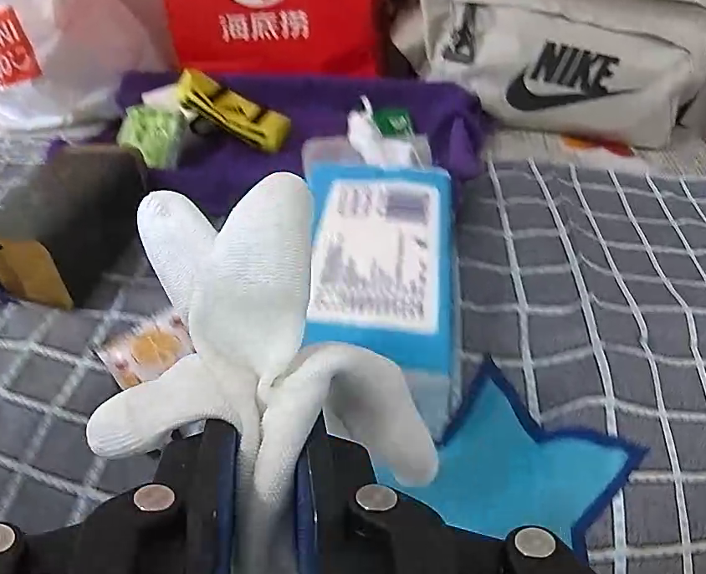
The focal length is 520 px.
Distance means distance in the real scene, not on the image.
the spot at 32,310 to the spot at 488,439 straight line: 30 cm.
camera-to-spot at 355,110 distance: 50 cm.
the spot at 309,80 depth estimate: 50 cm.
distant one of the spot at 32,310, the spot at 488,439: The spot at 32,310.
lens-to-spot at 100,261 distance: 32 cm.
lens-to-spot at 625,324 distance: 29 cm.
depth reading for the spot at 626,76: 43 cm.
